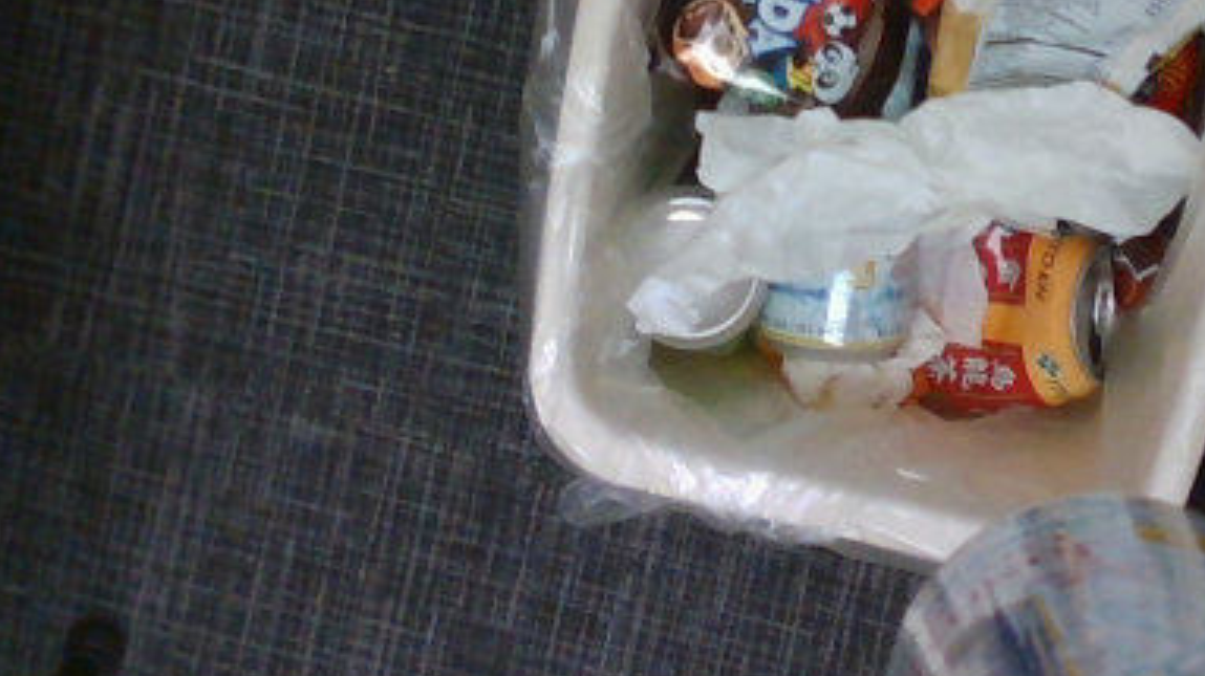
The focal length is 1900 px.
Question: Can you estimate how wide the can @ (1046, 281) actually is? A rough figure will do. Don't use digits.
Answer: Sixty-two millimetres.

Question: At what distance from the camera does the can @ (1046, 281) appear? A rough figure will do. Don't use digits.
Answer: Seven hundred thirteen millimetres.

